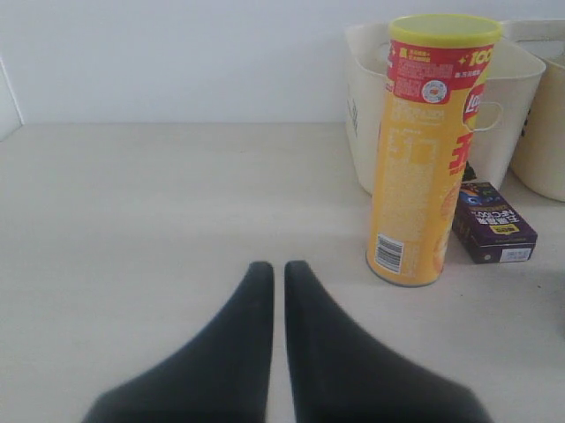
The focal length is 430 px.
1. Point <226, 65> — depth?
[A] 136.9 cm
[B] 295.4 cm
[C] 63.5 cm
C
2. Point <122, 254> — depth?
[A] 19.2 cm
[B] 41.6 cm
B
3. Point <237, 217> — depth?
[A] 46.2 cm
[B] 70.6 cm
A
4. Point <453, 199> — depth?
[A] 32.9 cm
[B] 60.9 cm
A
5. Point <483, 382> — depth?
[A] 29.1 cm
[B] 20.5 cm
A
6. Point <81, 320> — depth?
[A] 69.8 cm
[B] 34.7 cm
B
7. At what distance from the camera does point <264, 25> appear?
[A] 171.3 cm
[B] 101.6 cm
[C] 60.2 cm
C
